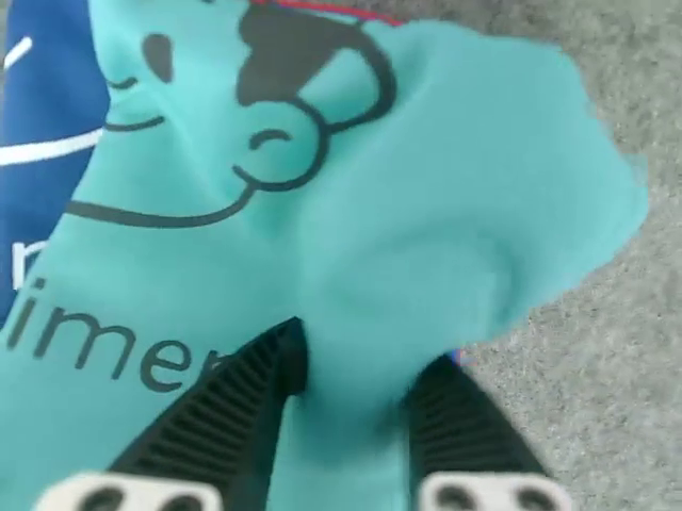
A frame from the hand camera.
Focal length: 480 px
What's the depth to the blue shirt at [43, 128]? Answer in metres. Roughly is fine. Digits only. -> 0.13
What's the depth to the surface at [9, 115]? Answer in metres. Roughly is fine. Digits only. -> 0.13
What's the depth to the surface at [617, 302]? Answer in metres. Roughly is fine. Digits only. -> 0.19
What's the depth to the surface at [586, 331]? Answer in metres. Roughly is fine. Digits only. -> 0.20
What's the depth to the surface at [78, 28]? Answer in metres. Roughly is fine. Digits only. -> 0.13
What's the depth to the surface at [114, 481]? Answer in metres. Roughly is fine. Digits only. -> 0.07
